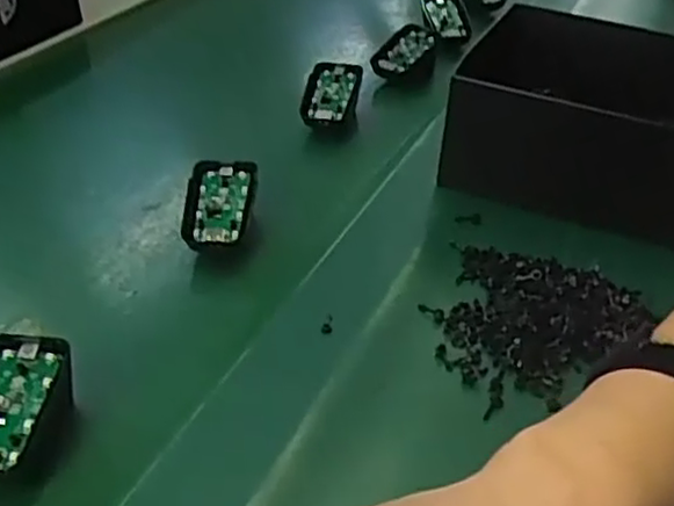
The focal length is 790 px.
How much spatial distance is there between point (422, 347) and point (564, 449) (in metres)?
0.180

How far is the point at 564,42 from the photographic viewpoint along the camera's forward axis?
62.0 cm

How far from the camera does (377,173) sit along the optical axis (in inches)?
24.73

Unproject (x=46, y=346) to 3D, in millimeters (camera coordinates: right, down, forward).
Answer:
(-140, 45, 389)

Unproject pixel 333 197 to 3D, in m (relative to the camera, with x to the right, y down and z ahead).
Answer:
(-0.003, -0.042, 0.607)

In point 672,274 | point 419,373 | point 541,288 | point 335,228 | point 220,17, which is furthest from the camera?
point 220,17

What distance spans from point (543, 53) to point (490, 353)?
0.288 metres

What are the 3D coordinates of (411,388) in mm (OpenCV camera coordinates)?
(40, 72, 418)

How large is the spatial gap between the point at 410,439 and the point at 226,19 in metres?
0.746

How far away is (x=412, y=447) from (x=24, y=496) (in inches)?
7.22

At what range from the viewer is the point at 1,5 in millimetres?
694

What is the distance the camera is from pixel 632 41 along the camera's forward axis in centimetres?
61.9

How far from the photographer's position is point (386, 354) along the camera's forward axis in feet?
1.433

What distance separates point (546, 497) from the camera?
24.5 cm

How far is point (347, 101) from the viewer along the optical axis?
64.5 cm

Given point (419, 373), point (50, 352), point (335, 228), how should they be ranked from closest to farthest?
1. point (50, 352)
2. point (419, 373)
3. point (335, 228)

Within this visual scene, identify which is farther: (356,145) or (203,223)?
(356,145)

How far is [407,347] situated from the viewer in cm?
44.0

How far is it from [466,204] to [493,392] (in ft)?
0.584

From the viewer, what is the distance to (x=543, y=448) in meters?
0.265

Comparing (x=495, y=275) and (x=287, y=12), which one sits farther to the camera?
(x=287, y=12)

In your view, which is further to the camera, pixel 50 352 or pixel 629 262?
pixel 629 262

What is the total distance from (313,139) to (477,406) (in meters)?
0.292
